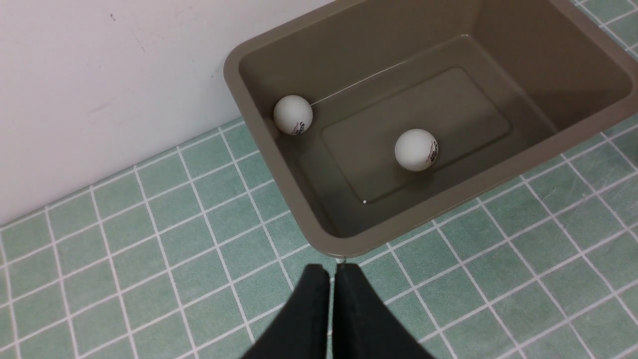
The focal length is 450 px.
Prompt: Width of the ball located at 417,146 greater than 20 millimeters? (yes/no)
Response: yes

